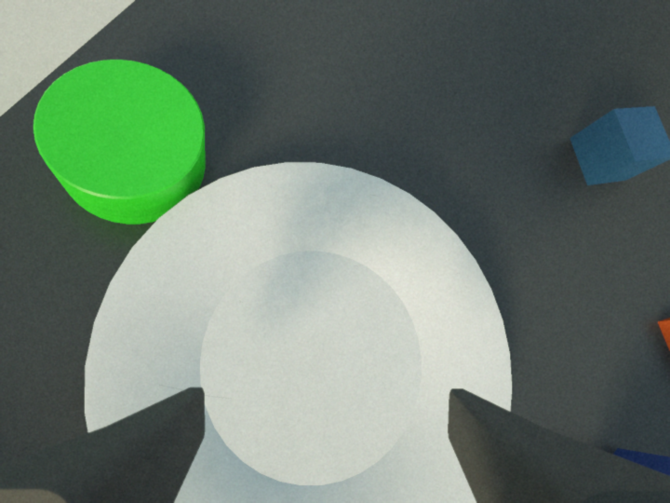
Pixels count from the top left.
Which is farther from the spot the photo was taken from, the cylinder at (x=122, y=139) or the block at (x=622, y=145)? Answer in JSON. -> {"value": "block"}
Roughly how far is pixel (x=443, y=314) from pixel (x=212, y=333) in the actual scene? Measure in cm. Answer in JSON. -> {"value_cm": 9.1}
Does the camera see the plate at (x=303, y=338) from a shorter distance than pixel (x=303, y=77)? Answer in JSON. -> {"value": true}
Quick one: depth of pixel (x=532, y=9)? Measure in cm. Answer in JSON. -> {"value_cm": 26.0}
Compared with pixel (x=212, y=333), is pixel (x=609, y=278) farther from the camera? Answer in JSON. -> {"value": true}
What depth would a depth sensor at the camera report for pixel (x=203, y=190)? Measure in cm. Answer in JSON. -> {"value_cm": 16.0}
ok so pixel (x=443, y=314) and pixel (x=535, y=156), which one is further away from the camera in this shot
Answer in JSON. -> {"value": "pixel (x=535, y=156)"}
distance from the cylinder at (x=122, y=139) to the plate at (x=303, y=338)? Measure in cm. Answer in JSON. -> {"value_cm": 9.5}
